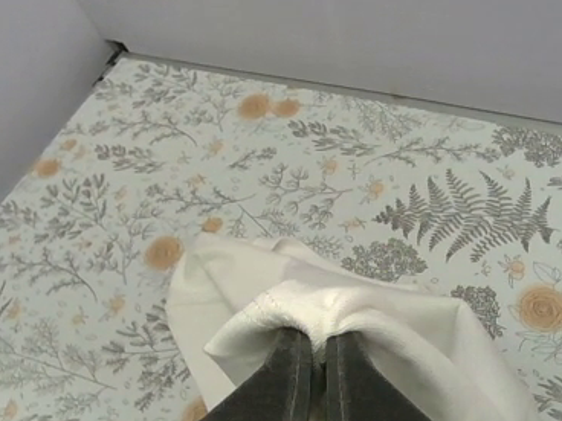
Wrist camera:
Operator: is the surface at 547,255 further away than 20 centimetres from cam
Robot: Yes
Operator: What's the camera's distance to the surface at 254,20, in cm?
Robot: 68.4 centimetres
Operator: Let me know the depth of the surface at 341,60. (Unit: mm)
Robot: 665 millimetres
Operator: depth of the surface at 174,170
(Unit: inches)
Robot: 26.4 inches
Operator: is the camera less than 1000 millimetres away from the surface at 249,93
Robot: Yes
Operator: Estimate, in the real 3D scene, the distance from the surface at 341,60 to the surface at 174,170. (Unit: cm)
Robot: 21.8 centimetres
